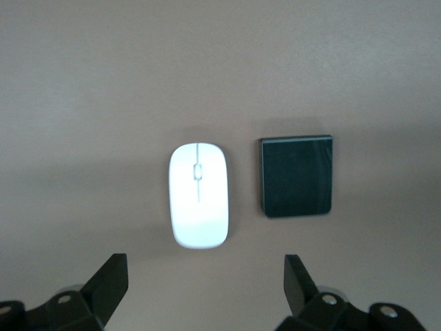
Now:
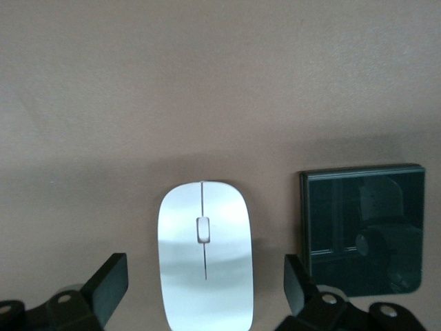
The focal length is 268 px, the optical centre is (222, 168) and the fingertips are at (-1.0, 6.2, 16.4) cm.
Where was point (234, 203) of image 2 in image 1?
[217, 155]
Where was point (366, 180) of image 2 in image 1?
[298, 143]
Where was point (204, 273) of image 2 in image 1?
[198, 198]
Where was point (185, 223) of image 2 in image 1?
[186, 168]
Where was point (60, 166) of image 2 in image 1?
[104, 133]
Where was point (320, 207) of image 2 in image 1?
[270, 159]
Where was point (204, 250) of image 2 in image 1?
[198, 184]
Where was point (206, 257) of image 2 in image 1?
[199, 189]
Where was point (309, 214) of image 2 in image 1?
[263, 164]
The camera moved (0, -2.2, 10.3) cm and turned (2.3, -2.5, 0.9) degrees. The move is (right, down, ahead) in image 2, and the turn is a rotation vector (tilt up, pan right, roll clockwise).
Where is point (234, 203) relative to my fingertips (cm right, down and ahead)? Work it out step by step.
In image 1: (217, 155)
Lens distortion: small
Without the rotation = (217, 155) rotated by (-2.3, 2.5, -0.9) degrees = (229, 166)
Shift in y = 166 - 203 = -37 px
Pixels from centre = 166 - 168 = -2 px
Depth = (focal length * move down - pixels from centre * move ahead) / shift = (268 * (-2.2) - (-2) * 10.3) / (-37) = (-589.6 - (-20.6)) / (-37) = -569 / (-37) = 15.4 cm
Right of the camera = (x - centre x) * depth / focal length = (234 - 222) * 15.4 / 268 = 0.7 cm
Down from the camera = (y - centre y) * depth / focal length = (203 - 168) * 15.4 / 268 = 2.0 cm
Offset = (right, down, depth) - fingertips = (0.7, 2.0, 15.4) - (-1.0, 6.2, 16.4) = (1.7, -4.2, -1.0) cm
Between the fingers? no
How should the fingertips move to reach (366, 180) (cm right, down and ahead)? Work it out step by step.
In image 1: (298, 143)
Lens distortion: small
Without the rotation = (298, 143) rotated by (-2.3, 2.5, -0.9) degrees = (310, 152)
Shift in x = 310 - 366 = -56 px
Pixels from centre = 310 - 222 = 88 px
Depth = (focal length * move right - pixels from centre * move ahead) / shift = (268 * 0 - 88 * 10.3) / (-56) = (0 - 906.4) / (-56) = -906.4 / (-56) = 16.2 cm
Right of the camera = (x - centre x) * depth / focal length = (366 - 222) * 16.2 / 268 = 8.7 cm
Down from the camera = (y - centre y) * depth / focal length = (180 - 168) * 16.2 / 268 = 0.7 cm
Offset = (right, down, depth) - fingertips = (8.7, 0.7, 16.2) - (-1.0, 6.2, 16.4) = (9.7, -5.5, -0.2) cm
Between the fingers? no
